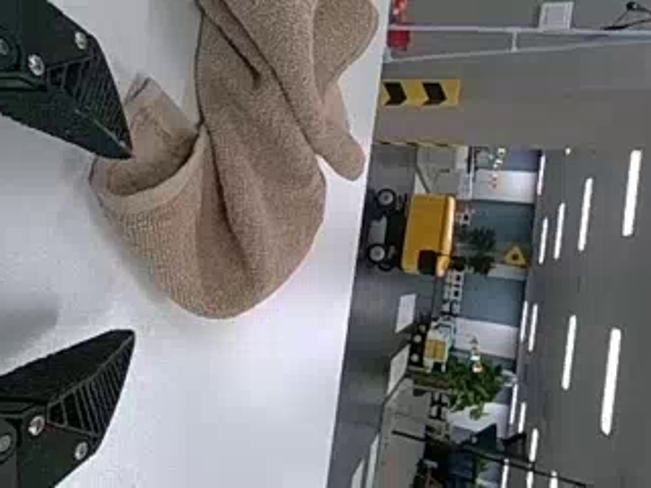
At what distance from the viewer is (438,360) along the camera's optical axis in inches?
332.63

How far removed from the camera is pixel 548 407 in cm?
894.3

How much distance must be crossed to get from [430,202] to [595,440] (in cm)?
422.0

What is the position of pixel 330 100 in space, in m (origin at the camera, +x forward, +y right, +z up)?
(0.329, 0.003, 0.107)

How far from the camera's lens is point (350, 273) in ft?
1.979

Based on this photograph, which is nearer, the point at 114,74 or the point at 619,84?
the point at 114,74

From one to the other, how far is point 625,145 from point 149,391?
288.8 cm

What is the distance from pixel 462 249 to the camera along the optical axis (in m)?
13.980

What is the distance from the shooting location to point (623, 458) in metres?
4.881

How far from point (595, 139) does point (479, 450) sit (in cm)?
488.7

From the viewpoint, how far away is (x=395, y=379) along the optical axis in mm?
7066

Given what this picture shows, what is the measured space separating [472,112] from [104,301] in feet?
7.717

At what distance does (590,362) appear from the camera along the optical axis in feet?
21.571

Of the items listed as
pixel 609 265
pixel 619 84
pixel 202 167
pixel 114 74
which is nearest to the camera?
pixel 114 74

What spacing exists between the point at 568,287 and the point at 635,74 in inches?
308.61

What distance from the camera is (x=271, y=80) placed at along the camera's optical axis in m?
0.232

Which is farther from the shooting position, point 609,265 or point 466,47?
point 609,265

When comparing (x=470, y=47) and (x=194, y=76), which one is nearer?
(x=194, y=76)

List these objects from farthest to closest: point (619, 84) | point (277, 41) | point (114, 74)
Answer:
point (619, 84) → point (277, 41) → point (114, 74)

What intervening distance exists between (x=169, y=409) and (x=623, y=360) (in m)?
6.287

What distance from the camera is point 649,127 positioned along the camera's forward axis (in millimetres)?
2192

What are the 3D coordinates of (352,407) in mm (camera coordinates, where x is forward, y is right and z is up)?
(4512, 269, -1663)

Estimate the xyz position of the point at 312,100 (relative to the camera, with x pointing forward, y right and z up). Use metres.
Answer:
(0.248, -0.008, 0.081)
